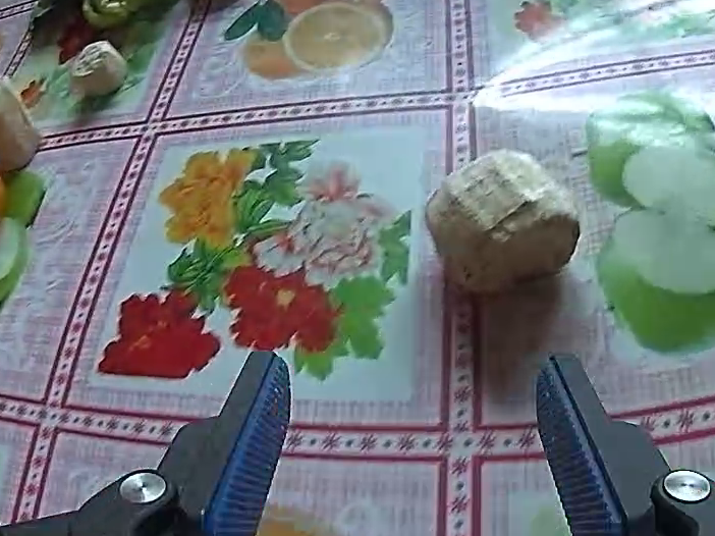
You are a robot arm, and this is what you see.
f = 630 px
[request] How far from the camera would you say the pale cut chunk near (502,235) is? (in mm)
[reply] 144
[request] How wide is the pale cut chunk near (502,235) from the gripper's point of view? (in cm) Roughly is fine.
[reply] 4
